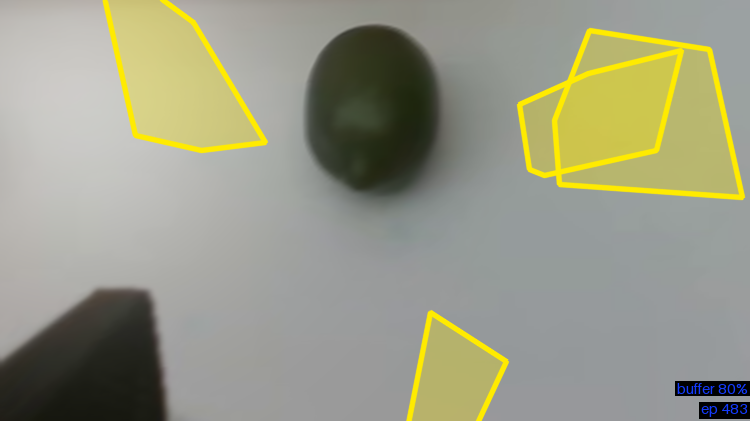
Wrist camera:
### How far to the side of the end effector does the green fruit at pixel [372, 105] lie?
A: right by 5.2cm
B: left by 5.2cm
B

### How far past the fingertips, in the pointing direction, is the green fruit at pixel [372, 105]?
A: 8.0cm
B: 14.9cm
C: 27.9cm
C

